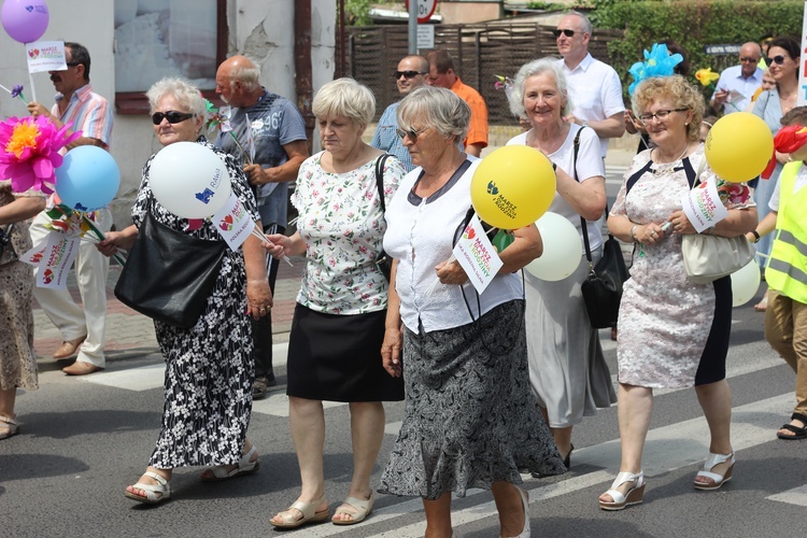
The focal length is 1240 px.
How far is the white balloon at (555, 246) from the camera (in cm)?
558.2
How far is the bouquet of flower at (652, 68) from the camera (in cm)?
713.3
